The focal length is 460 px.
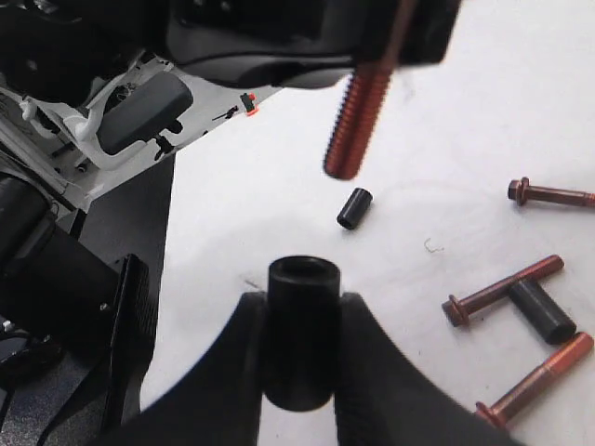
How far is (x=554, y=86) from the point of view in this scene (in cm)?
38.4

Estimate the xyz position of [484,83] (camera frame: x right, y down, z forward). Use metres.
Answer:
(0.172, -0.114, 0.433)

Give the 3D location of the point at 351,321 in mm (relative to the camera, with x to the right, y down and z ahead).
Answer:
(11, 26, 100)

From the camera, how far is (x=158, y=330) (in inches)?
16.31

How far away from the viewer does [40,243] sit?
16.32 inches

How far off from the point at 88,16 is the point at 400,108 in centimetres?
38.0

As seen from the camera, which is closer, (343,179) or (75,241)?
(343,179)

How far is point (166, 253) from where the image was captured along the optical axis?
500mm

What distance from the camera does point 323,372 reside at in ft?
0.355

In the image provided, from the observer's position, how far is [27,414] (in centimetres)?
41.1

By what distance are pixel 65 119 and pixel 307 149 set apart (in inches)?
58.32

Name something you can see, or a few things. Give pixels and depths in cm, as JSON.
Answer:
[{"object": "black sleeve", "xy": [301, 326], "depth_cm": 10.4}]

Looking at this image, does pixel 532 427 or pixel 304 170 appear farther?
pixel 304 170

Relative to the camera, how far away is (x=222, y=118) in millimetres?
2480

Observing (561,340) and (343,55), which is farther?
(561,340)

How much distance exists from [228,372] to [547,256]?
252mm

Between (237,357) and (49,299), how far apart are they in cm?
41.5

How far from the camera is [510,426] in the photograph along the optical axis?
22.7 centimetres
